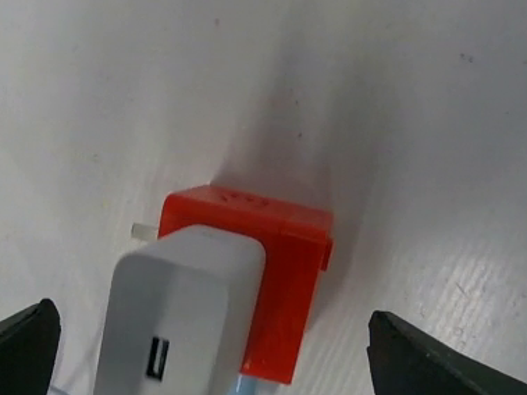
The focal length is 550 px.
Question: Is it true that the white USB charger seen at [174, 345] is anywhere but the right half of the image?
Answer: yes

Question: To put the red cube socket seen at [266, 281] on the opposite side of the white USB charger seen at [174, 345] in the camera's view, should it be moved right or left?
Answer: left

